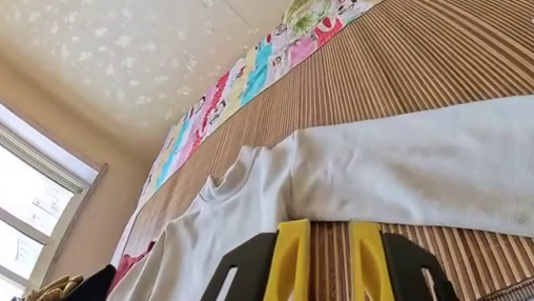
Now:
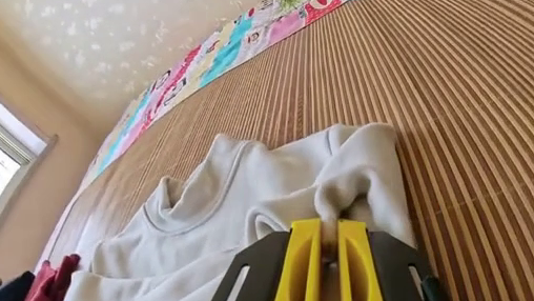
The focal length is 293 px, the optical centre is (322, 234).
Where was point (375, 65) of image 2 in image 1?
[369, 75]
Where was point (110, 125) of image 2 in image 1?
[156, 150]
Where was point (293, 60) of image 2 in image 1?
[314, 79]
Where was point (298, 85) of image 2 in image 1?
[322, 95]
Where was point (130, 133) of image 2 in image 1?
[182, 151]
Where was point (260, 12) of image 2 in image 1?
[276, 37]
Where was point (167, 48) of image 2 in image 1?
[199, 78]
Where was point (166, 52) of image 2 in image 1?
[198, 80]
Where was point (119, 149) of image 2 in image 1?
[174, 165]
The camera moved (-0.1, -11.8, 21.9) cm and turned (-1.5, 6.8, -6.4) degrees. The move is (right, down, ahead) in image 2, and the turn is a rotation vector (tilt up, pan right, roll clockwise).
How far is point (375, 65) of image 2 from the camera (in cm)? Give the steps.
Same point in image 1: (369, 75)
Lens distortion: too large to triangulate
Estimated depth ≈ 37.2 cm
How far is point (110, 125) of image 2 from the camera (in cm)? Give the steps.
Same point in image 1: (156, 150)
Lens distortion: too large to triangulate
Estimated depth ≈ 178.2 cm
